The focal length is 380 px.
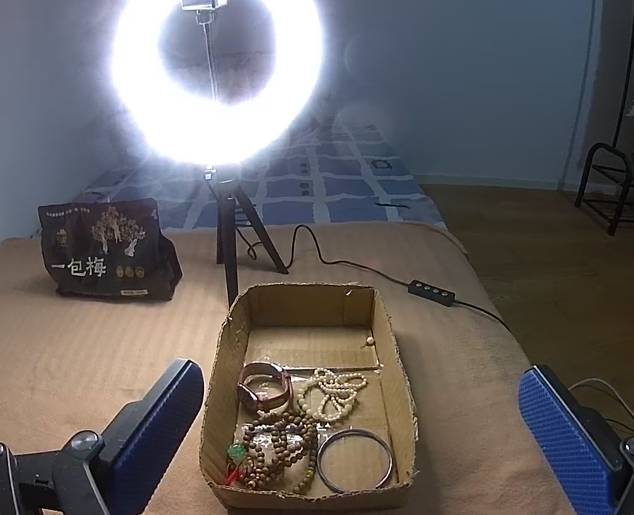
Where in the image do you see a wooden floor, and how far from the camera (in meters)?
(571, 266), 1.209 meters

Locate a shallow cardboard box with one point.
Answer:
[401,396]

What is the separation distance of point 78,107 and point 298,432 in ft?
3.711

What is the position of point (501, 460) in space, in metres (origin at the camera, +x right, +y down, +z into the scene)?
(0.179, 0.207, 0.309)

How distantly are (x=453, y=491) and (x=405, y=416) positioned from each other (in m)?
0.092

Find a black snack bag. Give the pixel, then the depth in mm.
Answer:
[105, 251], 519 mm

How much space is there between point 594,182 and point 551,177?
0.326 meters

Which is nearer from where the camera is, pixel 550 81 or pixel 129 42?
pixel 129 42

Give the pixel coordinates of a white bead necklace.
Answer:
(334, 393)

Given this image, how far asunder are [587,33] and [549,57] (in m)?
0.312

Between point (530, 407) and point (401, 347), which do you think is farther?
point (401, 347)

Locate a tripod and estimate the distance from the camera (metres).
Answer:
(219, 51), 0.408 metres

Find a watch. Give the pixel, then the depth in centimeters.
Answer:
[266,386], 40.4 centimeters

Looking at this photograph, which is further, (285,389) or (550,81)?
(550,81)

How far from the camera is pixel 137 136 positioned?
1182 millimetres

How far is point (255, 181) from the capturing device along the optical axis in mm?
995

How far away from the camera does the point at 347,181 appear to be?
995 millimetres

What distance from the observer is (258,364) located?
1.335 ft

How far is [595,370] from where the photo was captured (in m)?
0.779

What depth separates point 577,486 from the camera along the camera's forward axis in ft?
0.201

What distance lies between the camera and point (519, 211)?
5.327 feet

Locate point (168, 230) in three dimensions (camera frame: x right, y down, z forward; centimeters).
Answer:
(-31.2, -5.5, 75.2)

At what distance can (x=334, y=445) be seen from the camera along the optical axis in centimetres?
33.5
